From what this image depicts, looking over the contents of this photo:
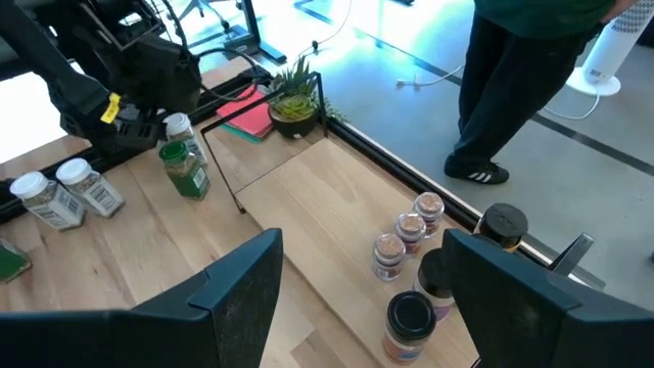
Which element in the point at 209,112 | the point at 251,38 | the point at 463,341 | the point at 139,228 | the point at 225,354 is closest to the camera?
the point at 225,354

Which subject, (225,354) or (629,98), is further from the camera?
(629,98)

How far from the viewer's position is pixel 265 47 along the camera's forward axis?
2.584 m

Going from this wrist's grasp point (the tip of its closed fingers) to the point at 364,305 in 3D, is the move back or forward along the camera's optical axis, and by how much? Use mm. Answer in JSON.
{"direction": "forward", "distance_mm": 305}

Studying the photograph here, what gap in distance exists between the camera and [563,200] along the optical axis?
1.473 meters

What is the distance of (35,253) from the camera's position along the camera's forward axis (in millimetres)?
545

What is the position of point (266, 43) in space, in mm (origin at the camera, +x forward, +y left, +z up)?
(2654, 545, 1144)

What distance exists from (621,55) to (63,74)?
2525mm

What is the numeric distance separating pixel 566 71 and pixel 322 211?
0.982 m

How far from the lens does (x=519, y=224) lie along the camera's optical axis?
344 mm

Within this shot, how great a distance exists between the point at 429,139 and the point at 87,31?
5.354 ft

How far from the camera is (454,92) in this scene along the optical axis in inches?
81.35

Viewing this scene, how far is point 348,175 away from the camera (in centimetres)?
55.5

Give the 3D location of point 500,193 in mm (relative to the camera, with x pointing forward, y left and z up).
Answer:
(1523, -769, -38)

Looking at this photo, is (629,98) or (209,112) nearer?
(209,112)

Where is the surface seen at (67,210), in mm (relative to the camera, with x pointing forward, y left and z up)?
(547, 445, -41)

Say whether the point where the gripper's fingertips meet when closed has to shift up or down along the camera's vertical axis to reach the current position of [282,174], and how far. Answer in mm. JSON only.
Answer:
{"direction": "up", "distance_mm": 38}

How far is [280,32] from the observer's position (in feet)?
9.064

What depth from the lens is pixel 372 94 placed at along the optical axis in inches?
83.28

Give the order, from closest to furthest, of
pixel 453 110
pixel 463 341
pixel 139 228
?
pixel 463 341 → pixel 139 228 → pixel 453 110

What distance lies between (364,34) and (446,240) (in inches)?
111.11

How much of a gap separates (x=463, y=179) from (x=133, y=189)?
4.567 feet

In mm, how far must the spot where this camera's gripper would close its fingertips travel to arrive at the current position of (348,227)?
382

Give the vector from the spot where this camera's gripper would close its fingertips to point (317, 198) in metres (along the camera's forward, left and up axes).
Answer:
(0.418, 0.037, -0.003)

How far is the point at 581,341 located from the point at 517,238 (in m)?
0.325

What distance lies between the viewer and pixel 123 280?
503mm

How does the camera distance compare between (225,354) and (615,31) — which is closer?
(225,354)
